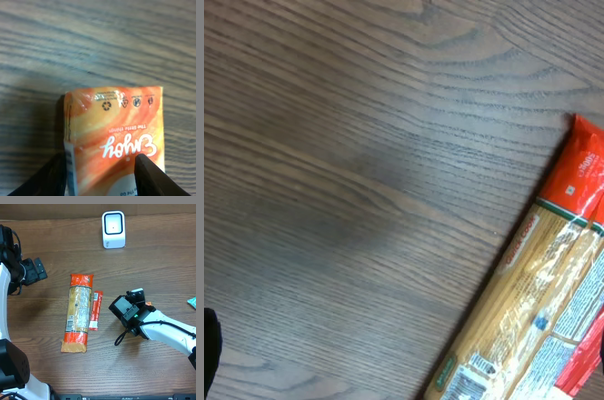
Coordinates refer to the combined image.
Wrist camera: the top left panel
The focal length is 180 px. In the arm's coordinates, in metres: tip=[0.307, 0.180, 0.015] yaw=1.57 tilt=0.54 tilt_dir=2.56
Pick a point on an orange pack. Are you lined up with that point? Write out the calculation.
Orange pack: at (117, 136)
Going straight down, the gripper lands at: (102, 162)
Gap right in the picture ~ 0.005 m
Gap up in the picture ~ 0.016 m
Picture right, in the arm's axes = (cos(yaw), sin(yaw)) = (cos(1.57), sin(1.57)) = (0.001, 1.000)
Picture up, in the arm's axes = (-sin(yaw), cos(yaw)) = (-1.000, 0.001)
Move = gap right * picture right + gap up * picture up = 0.005 * (0.001, 1.000) + 0.016 * (-1.000, 0.001) = (-0.016, 0.005) m
Target = tip + move = (0.307, 0.180) + (-0.016, 0.005) = (0.291, 0.185) m
Distance to move = sqrt((-0.016)**2 + 0.005**2) = 0.017 m
Lined up (within 0.02 m)? 0.017 < 0.02, so yes
